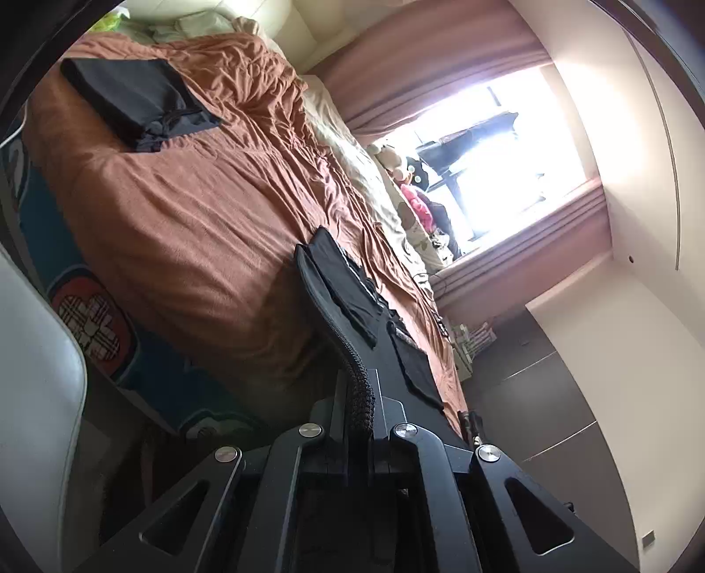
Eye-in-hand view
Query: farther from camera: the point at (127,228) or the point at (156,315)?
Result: the point at (156,315)
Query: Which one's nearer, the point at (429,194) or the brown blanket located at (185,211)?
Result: the brown blanket located at (185,211)
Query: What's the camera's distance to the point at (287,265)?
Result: 40.3 cm
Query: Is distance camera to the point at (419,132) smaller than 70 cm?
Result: no
